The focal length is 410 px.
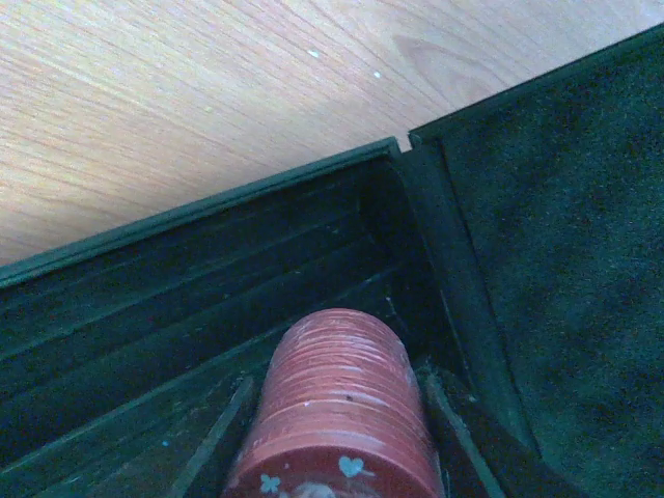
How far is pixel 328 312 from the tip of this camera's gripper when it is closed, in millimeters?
22

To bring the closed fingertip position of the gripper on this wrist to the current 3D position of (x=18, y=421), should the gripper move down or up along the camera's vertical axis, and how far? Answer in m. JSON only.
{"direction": "down", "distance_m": 0.022}

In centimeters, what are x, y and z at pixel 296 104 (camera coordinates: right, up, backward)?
(-1.7, 6.6, -18.7)

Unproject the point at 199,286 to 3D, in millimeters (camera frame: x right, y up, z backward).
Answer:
(-51, -15, -157)

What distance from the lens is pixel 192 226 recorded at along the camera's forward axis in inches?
5.79

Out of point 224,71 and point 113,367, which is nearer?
point 113,367

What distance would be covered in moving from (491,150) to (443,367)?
96 millimetres

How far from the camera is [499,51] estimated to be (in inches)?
9.86

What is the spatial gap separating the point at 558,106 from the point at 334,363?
123 millimetres

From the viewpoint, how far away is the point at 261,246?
0.555 feet

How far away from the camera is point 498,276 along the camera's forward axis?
6.97 inches

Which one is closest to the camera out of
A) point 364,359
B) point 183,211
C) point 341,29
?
point 364,359

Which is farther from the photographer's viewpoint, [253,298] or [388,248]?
[388,248]

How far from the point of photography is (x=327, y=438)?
0.07m

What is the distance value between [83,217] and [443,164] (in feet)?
0.46

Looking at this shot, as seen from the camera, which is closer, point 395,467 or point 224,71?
point 395,467

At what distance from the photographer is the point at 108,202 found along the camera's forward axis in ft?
0.49

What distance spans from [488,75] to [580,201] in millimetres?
128

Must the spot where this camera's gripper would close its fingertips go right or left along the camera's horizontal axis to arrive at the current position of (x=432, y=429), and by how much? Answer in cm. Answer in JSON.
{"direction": "right", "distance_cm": 1.9}

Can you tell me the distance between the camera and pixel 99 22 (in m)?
0.15

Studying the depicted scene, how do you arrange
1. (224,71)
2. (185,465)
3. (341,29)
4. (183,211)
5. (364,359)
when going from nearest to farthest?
1. (185,465)
2. (364,359)
3. (183,211)
4. (224,71)
5. (341,29)

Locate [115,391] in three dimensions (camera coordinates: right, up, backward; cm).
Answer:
(-7.7, -5.1, -14.2)

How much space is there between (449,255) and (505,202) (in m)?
0.03

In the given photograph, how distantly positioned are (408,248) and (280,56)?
4.12 inches

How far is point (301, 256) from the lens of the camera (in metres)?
0.18

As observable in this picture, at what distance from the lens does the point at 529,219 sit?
163mm

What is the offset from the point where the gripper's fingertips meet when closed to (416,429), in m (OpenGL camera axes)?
(0.015, -0.001, 0.018)
